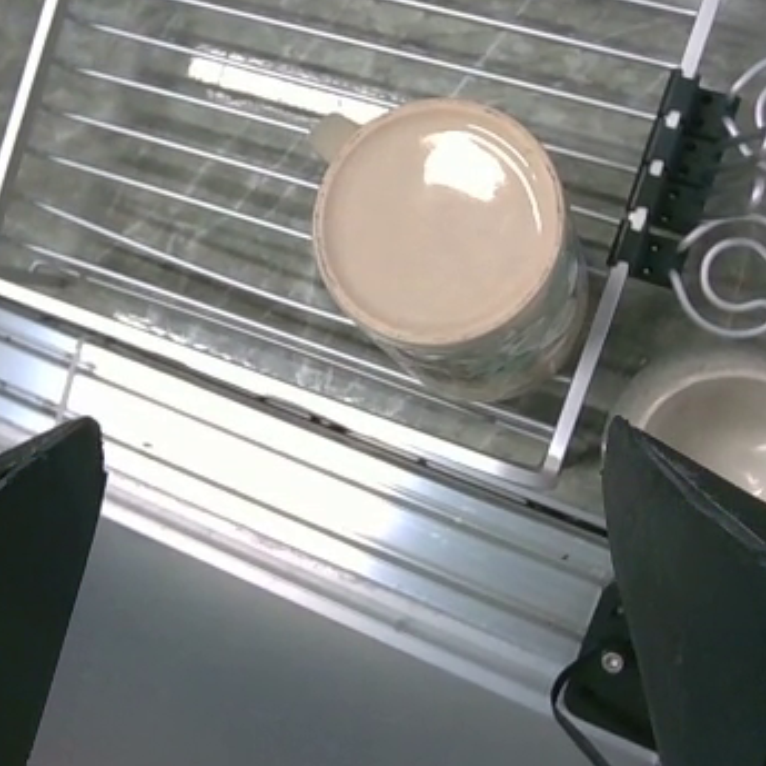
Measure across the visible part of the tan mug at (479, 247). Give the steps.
Physical size ≈ 7.4 cm
Opposite edges: (320, 277), (571, 230)
Size in the image = √((571 - 320)² + (277 - 230)²) = 255 px
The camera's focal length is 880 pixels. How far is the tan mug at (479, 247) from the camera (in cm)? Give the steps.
Depth = focal length · physical size / size in the image = 880 · 7.4 / 255 = 25.5 cm
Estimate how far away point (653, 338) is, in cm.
41.1
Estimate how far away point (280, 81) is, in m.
0.461
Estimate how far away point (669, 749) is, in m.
0.114
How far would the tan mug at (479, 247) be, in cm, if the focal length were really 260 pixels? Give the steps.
Depth = focal length · physical size / size in the image = 260 · 7.4 / 255 = 7.5 cm
